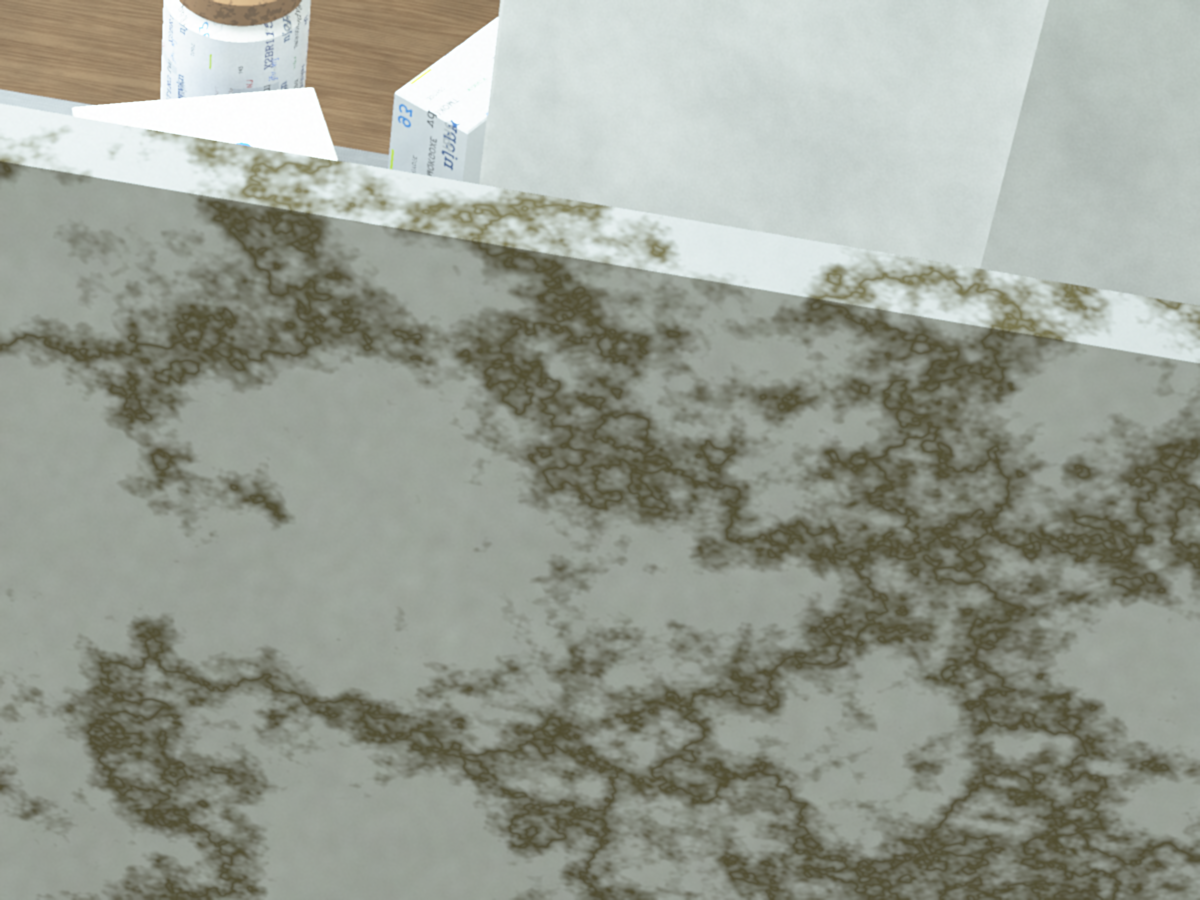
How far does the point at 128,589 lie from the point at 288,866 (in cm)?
11.1

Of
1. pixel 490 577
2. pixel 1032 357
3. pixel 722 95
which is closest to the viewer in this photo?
pixel 1032 357

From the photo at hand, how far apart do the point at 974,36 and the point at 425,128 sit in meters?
0.36

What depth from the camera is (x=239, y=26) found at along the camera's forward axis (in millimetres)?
1508

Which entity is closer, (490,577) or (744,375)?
(744,375)

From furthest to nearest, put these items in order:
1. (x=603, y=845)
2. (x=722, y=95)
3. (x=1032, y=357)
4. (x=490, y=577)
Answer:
(x=722, y=95) > (x=603, y=845) > (x=490, y=577) > (x=1032, y=357)

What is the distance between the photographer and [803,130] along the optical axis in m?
1.23

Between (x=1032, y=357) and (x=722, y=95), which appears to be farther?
(x=722, y=95)

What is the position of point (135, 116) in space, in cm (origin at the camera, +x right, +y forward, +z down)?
(-18.8, 138.6, -13.5)

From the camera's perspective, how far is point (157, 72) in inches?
104.54

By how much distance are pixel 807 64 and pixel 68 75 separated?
1.52 metres

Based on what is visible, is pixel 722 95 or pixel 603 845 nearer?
pixel 603 845

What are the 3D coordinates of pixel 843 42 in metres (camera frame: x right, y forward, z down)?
(0.085, 1.192, -0.142)

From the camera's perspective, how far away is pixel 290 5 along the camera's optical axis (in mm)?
1512

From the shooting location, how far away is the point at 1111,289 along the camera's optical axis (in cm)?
117.0

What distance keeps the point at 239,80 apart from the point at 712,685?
2.342ft

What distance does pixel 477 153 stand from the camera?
1451 millimetres

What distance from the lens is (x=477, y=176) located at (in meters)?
1.46

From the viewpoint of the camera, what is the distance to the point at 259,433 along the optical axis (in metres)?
0.83

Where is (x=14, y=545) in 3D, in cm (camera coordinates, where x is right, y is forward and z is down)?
(-14.9, 86.8, 2.4)

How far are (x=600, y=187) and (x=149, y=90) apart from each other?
1.39 metres

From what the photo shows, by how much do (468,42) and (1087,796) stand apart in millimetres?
675

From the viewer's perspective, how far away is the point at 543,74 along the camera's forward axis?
1.29 metres
